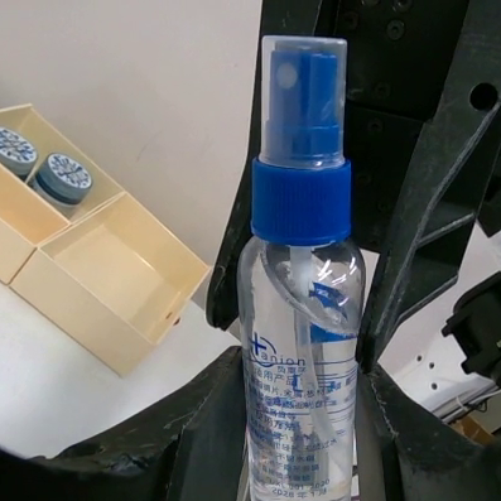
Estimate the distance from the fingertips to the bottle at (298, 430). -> 2.8 centimeters
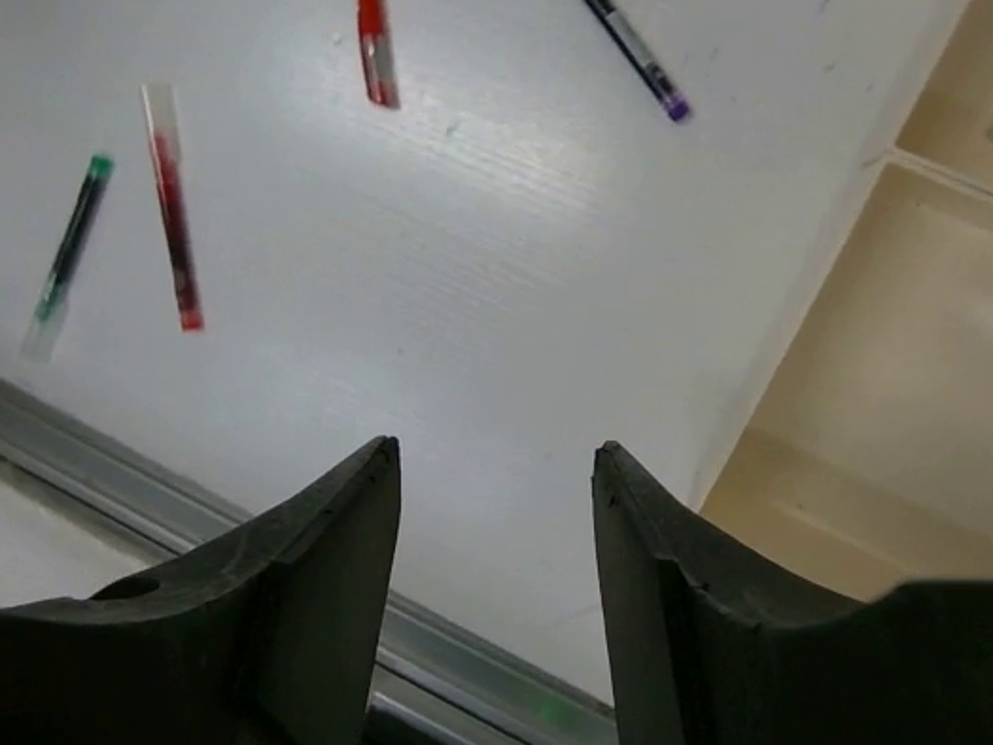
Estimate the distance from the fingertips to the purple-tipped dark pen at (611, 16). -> 27.6 centimeters
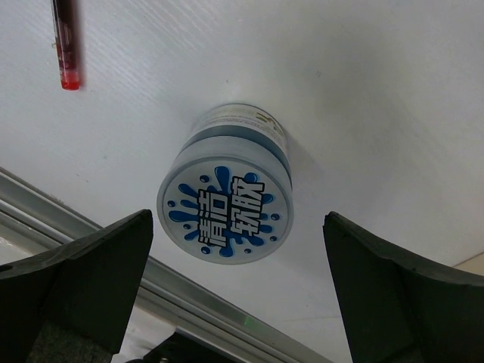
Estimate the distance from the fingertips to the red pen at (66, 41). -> 13.4 centimeters
